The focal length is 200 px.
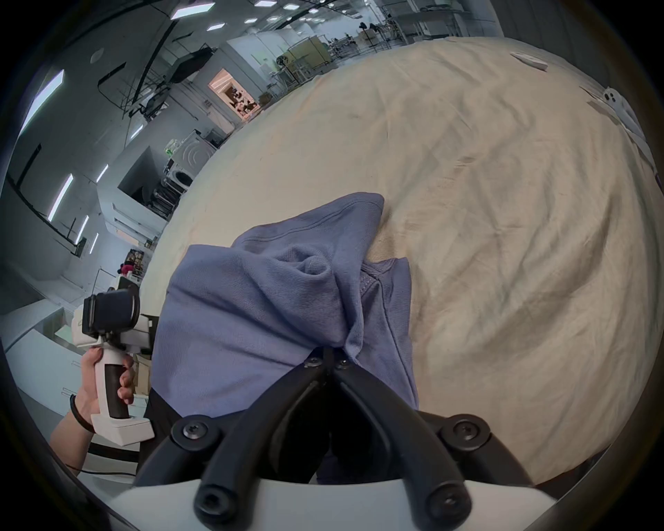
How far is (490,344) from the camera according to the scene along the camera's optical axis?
6.9 centimetres

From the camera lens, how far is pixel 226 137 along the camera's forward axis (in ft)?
19.280

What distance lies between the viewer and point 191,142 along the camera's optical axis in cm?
190.5

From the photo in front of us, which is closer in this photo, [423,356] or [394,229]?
[423,356]

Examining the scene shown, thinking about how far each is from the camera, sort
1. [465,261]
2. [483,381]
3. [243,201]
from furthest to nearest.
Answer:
1. [243,201]
2. [465,261]
3. [483,381]

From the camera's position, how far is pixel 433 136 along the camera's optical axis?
142 mm

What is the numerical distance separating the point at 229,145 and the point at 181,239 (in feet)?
2.125

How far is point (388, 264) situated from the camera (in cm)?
11.0

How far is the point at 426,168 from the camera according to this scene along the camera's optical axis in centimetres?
13.2

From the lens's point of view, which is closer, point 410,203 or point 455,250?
point 455,250

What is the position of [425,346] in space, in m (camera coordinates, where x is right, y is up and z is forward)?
(0.047, -0.041, 0.087)

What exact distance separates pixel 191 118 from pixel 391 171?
916.2 centimetres

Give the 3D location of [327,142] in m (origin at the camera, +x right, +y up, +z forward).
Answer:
(-0.007, 0.162, 0.225)

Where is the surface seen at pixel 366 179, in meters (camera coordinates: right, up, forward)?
(0.030, 0.075, 0.159)

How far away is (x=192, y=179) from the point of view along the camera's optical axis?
7.074 feet

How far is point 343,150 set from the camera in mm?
198

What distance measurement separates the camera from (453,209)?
0.356 ft

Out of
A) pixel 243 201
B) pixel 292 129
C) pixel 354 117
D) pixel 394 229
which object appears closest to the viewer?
pixel 394 229

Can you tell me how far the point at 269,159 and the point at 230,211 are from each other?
11.3 centimetres

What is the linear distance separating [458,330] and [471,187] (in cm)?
9.6

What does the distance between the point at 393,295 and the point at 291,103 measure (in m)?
0.721

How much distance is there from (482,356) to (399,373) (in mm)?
42

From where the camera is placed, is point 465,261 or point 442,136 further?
point 442,136
